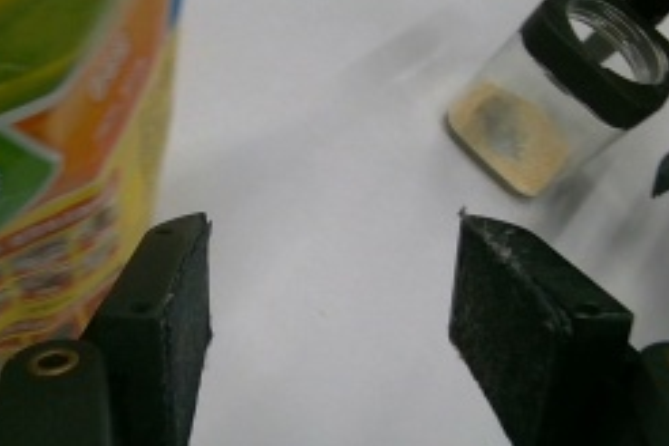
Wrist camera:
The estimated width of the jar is 7 centimetres.
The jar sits 26 centimetres from the camera.
